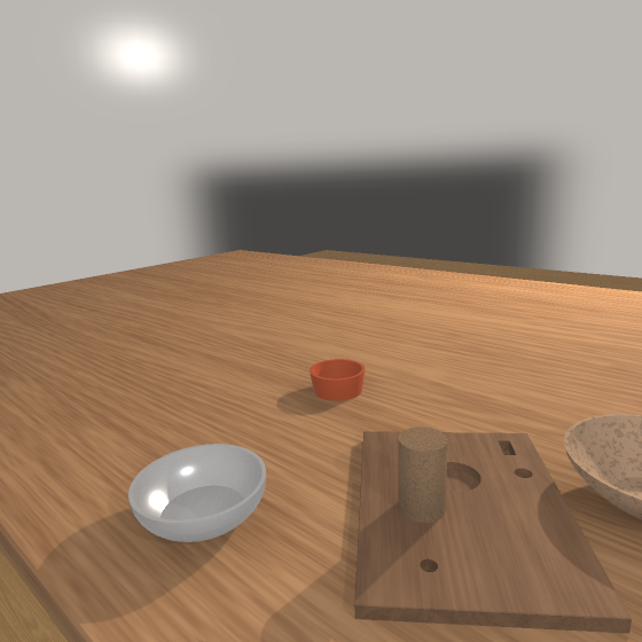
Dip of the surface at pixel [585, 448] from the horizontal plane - 49 degrees
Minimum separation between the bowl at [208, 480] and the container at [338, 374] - 15.5 centimetres
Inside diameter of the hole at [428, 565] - 1.0 centimetres
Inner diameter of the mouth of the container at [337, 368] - 5.5 centimetres
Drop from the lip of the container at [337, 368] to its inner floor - 2.2 centimetres
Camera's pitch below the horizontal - 16 degrees
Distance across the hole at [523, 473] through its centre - 1.3 centimetres
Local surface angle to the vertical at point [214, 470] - 39 degrees
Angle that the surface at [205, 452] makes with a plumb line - 11 degrees
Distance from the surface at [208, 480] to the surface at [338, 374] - 22.8 centimetres
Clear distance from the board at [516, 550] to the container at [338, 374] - 8.4 centimetres
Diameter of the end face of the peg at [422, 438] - 3.2 centimetres
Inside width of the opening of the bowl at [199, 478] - 8.9 centimetres
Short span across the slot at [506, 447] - 1.0 centimetres
